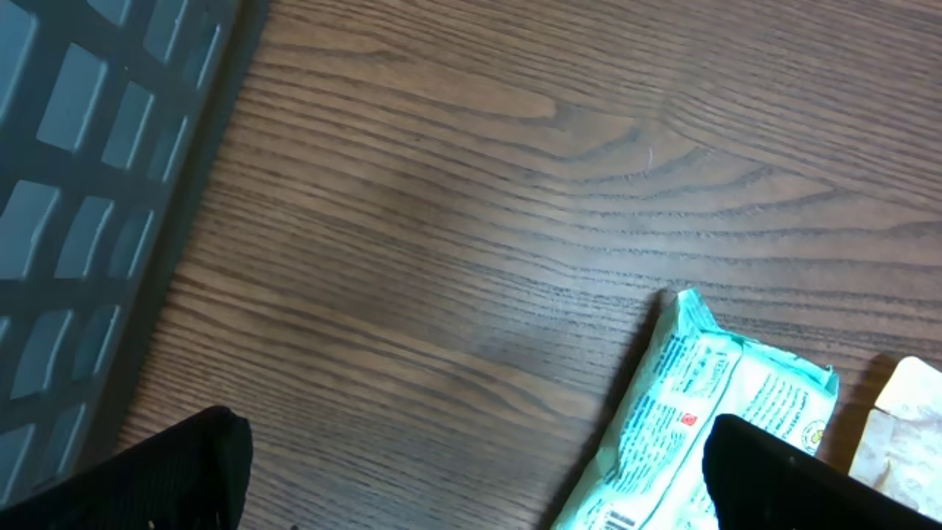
- left or right the teal packet at <711, 374>: right
